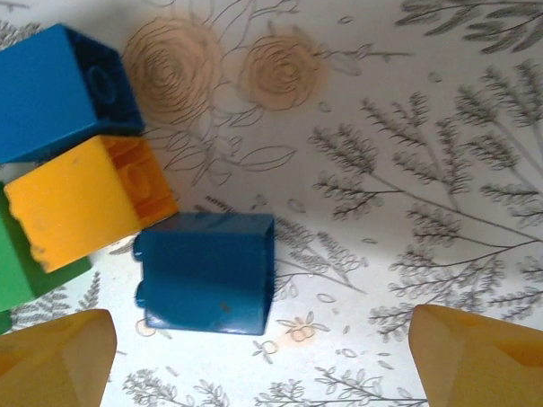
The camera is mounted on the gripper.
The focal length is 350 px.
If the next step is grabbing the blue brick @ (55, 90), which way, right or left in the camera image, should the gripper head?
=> Left.
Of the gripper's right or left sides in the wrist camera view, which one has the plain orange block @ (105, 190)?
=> Left.
